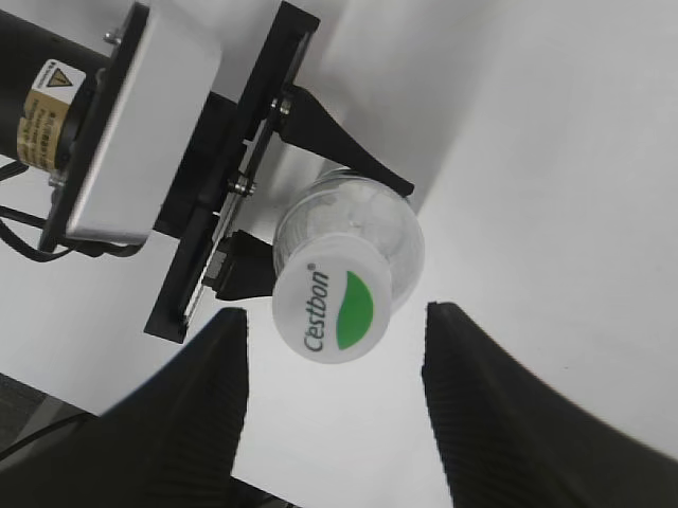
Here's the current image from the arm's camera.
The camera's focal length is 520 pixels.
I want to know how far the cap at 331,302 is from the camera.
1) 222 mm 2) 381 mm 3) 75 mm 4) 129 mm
4) 129 mm
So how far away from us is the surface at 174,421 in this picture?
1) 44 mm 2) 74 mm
2) 74 mm
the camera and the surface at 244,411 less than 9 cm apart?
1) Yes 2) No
2) No
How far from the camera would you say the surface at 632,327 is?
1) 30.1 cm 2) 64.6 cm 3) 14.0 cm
1) 30.1 cm
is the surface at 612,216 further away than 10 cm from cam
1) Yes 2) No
1) Yes
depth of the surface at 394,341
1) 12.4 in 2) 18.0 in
1) 12.4 in
